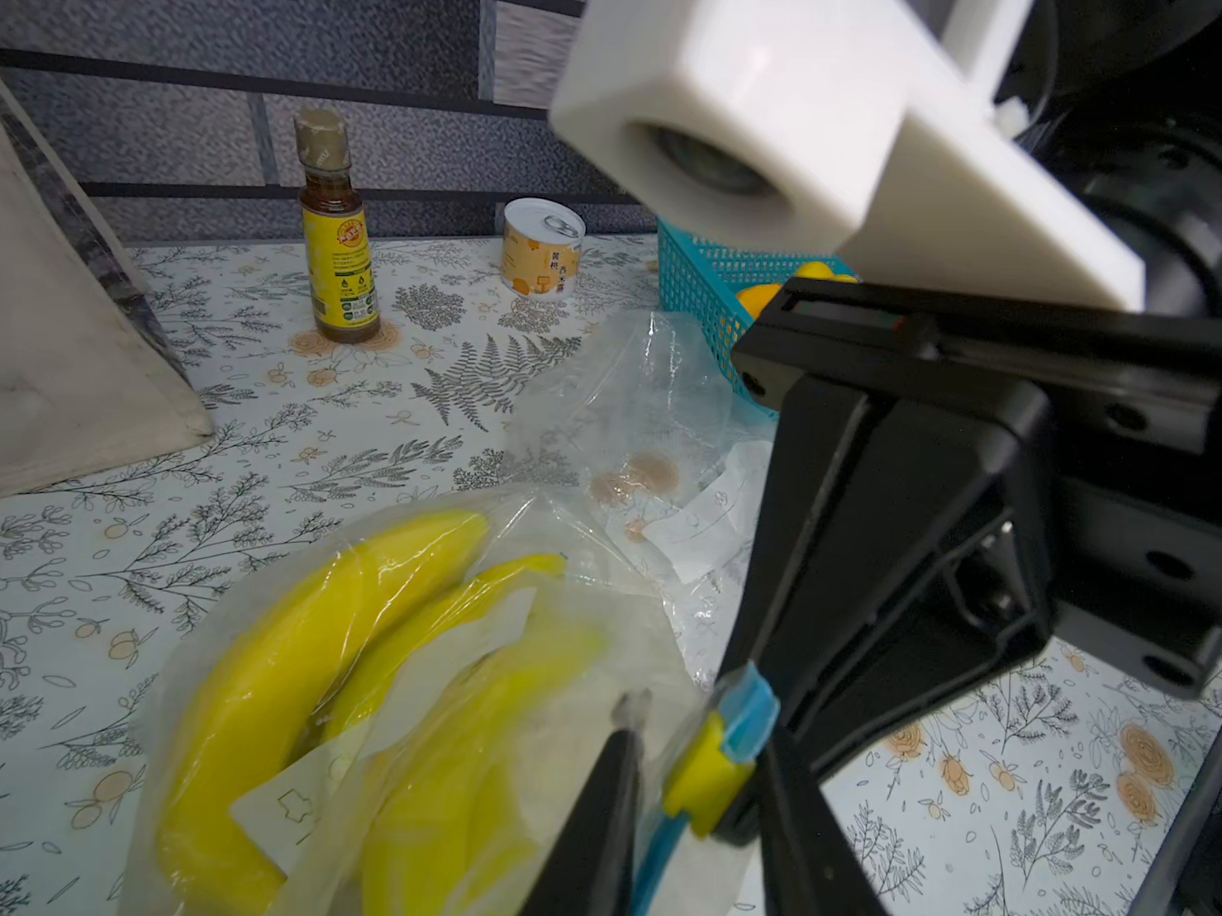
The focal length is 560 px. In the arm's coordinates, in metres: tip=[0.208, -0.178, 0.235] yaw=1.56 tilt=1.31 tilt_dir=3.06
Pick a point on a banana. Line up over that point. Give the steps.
Banana: at (244, 722)
Spot straight below the gripper: (690, 753)
Offset right in the picture ≈ -0.120 m
Offset up in the picture ≈ 0.043 m
Picture right, in the arm's axes = (cos(yaw), sin(yaw)) = (cos(1.56), sin(1.56)) = (0.011, 1.000)
Picture up, in the arm's axes = (-sin(yaw), cos(yaw)) = (-1.000, 0.011)
Move = offset right × picture right + offset up × picture up = -0.120 × (0.011, 1.000) + 0.043 × (-1.000, 0.011) = (-0.044, -0.120) m
New position = tip + move = (0.208, -0.178) + (-0.044, -0.120) = (0.164, -0.298) m
Length of the move = √((-0.044)² + (-0.120)²) = 0.128 m
Lined up before moving (within 0.02 m)? 0.128 ≥ 0.02, so no
